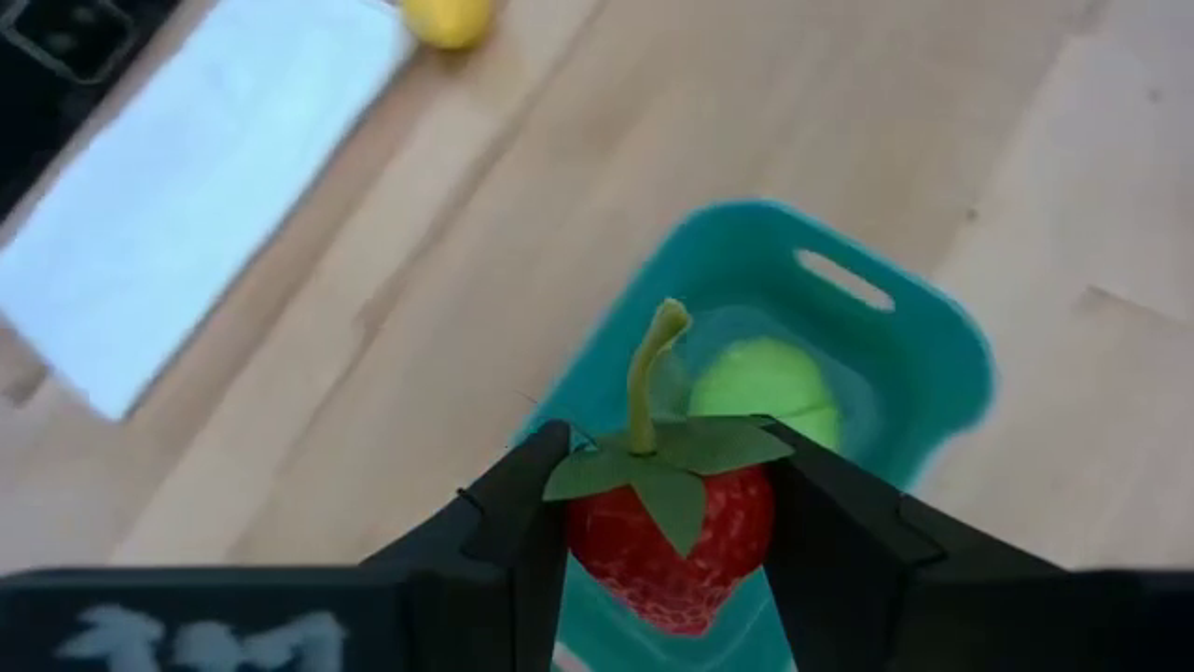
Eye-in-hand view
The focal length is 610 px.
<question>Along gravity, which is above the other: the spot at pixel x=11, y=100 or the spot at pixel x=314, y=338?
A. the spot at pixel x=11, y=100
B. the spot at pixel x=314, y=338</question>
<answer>A. the spot at pixel x=11, y=100</answer>
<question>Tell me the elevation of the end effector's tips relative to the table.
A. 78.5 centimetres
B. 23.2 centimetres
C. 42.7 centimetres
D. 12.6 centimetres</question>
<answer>D. 12.6 centimetres</answer>
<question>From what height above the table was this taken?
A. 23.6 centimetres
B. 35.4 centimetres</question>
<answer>A. 23.6 centimetres</answer>
